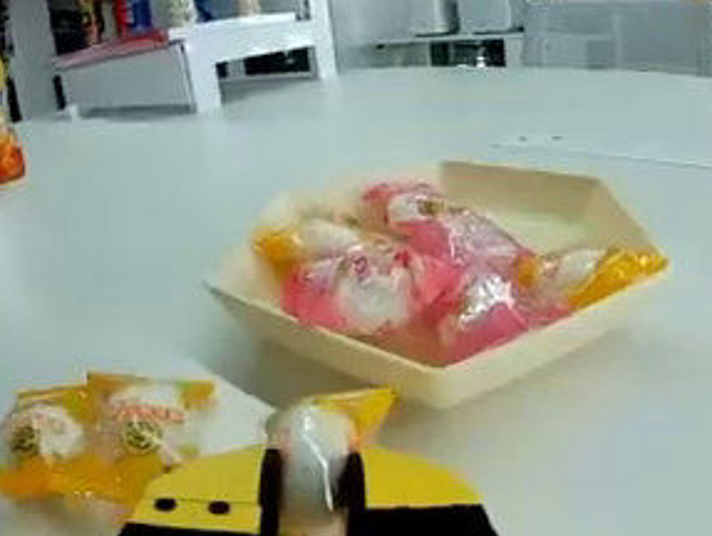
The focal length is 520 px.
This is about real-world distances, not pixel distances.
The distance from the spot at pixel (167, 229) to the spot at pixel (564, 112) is 489 millimetres.
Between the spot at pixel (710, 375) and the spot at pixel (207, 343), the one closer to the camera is the spot at pixel (710, 375).
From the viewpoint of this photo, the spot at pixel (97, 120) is 1066 millimetres away.
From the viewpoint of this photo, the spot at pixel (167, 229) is 381 millimetres away.
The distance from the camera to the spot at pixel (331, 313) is 191 millimetres.
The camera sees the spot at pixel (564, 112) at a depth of 598 millimetres.
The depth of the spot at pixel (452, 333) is 173 millimetres.
